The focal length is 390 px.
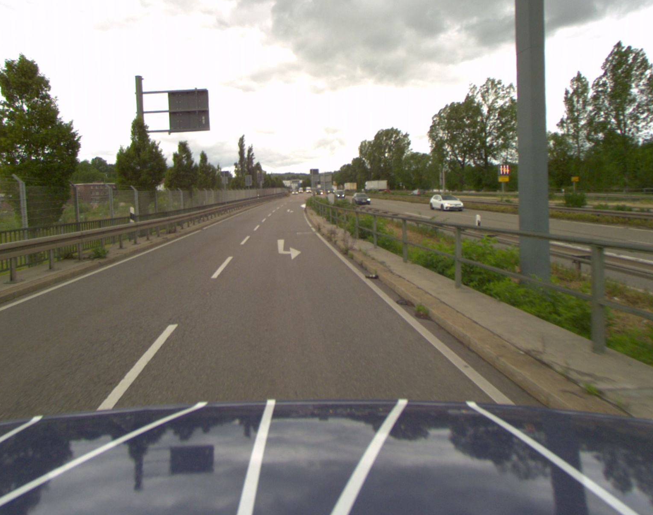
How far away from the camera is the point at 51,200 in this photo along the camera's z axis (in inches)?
378

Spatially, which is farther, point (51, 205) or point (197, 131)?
point (197, 131)

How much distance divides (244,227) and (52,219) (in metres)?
12.6

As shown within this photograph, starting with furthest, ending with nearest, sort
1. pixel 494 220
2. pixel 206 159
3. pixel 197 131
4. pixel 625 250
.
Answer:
pixel 206 159
pixel 494 220
pixel 197 131
pixel 625 250

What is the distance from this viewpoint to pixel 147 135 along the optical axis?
17.3m

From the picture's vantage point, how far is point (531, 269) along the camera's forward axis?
23.6 ft

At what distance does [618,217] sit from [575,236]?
557 cm

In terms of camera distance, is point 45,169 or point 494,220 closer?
point 45,169

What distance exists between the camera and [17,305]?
634cm

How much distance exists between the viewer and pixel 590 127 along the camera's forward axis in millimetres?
59382

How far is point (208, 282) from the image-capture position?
824 cm

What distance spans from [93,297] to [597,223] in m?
26.9

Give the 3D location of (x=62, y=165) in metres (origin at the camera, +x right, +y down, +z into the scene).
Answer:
(-7.58, -2.57, 9.89)

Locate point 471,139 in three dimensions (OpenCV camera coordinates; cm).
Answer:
(2879, -2434, 8244)

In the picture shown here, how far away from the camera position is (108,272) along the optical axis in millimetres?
9346

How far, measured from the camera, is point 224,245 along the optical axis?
1460 cm

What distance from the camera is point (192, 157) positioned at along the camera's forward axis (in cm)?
2482

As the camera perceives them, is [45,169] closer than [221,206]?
Yes

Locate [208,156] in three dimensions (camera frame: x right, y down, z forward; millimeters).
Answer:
(-10632, -8875, 32464)

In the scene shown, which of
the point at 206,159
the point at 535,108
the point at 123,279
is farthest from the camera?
the point at 206,159

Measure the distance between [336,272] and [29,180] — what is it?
8.23 meters

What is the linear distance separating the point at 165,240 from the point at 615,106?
59.5 metres

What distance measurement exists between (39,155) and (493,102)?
8630cm
